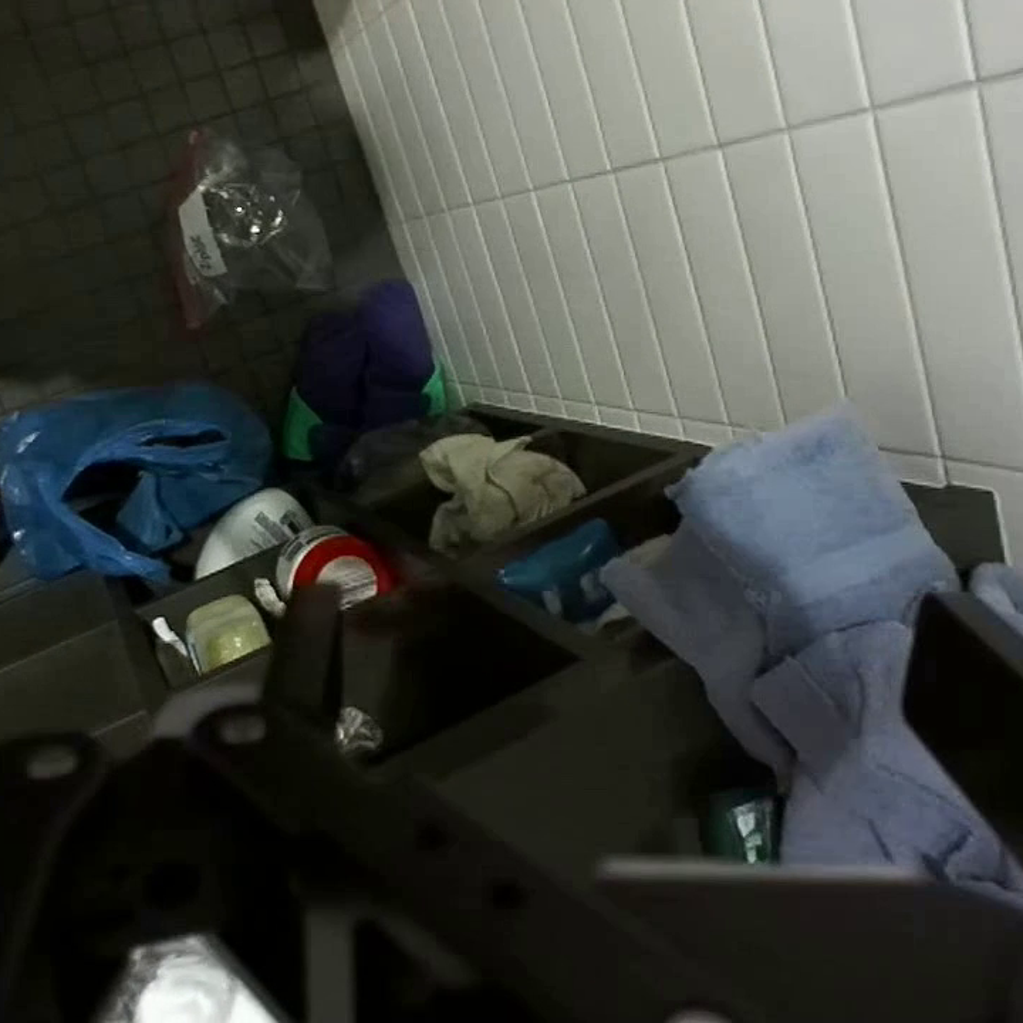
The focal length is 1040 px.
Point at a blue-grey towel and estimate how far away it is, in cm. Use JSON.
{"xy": [793, 502], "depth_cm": 62.3}
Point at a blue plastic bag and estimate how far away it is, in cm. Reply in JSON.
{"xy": [174, 435], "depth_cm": 116.9}
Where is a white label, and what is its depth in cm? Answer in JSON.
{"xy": [192, 215], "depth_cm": 128.0}
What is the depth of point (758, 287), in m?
0.782
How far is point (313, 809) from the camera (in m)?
0.095
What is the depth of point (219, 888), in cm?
11.5
